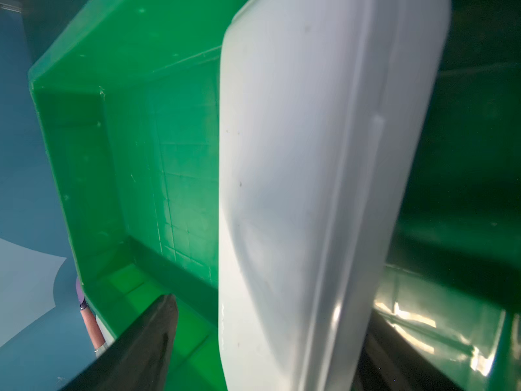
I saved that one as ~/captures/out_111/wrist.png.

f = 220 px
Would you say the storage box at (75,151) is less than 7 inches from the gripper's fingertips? nope
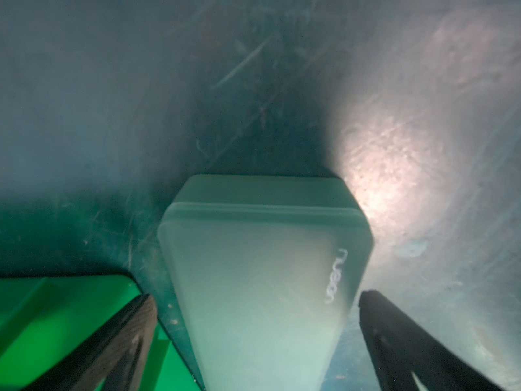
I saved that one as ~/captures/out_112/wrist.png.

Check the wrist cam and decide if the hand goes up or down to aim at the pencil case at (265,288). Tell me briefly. In the picture, up.
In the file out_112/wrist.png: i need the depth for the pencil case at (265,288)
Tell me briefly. That's 3.2 inches.
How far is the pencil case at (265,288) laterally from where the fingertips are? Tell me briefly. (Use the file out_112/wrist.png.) It comes to 0.2 inches to the right.
